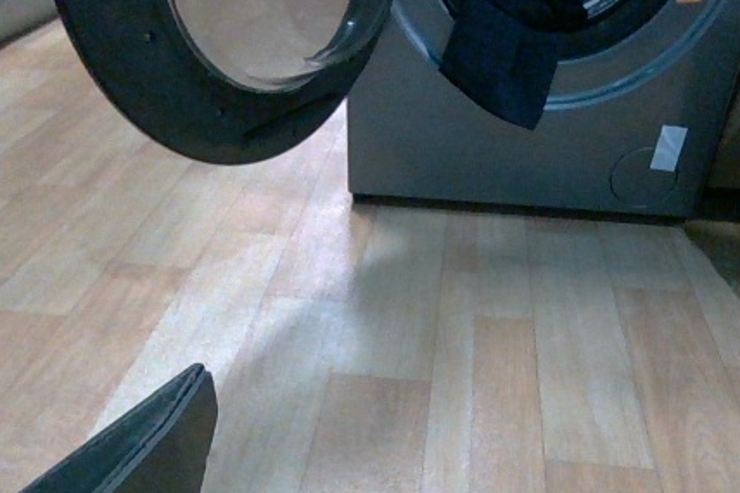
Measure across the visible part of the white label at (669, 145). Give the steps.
Actual span ≈ 7.4 cm
Endpoints: (662, 170), (675, 127)
Apparent span = sqrt((675 - 662)^2 + (170 - 127)^2) = 45 px
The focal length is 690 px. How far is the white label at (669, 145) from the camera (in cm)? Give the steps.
Depth = focal length * actual span / apparent span = 690 * 7.4 / 45 = 113.5 cm
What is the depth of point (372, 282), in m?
1.04
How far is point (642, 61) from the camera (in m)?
1.04
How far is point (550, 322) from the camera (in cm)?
99.1
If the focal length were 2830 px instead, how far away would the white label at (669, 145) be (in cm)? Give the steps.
Depth = focal length * actual span / apparent span = 2830 * 7.4 / 45 = 465.4 cm
